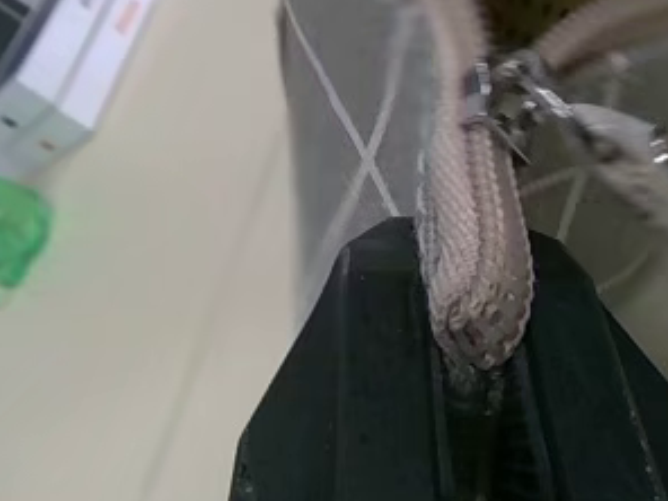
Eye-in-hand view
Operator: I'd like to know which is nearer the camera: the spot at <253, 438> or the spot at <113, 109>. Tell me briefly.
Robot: Closer: the spot at <253, 438>
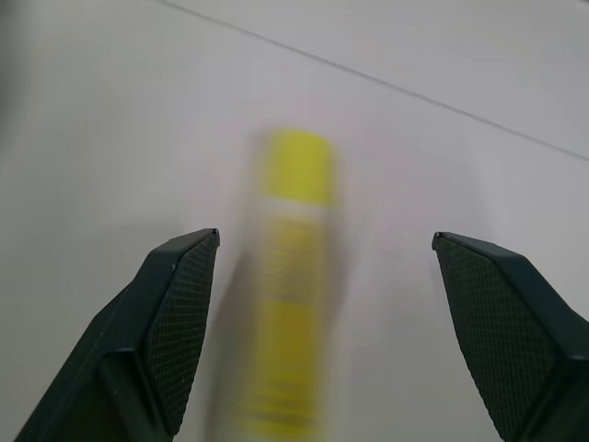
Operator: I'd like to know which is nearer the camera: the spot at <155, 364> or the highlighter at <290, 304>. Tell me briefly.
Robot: Closer: the spot at <155, 364>
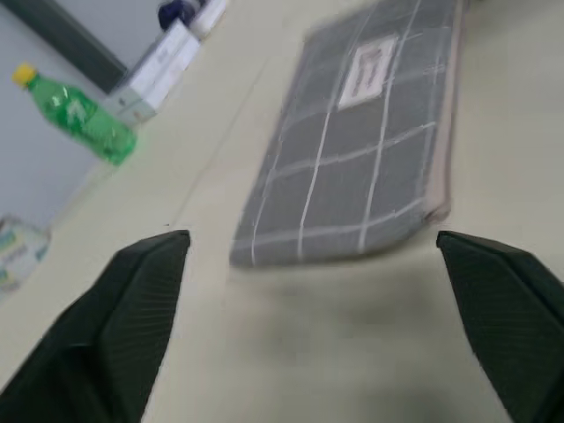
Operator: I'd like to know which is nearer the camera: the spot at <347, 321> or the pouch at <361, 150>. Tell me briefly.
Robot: Closer: the spot at <347, 321>
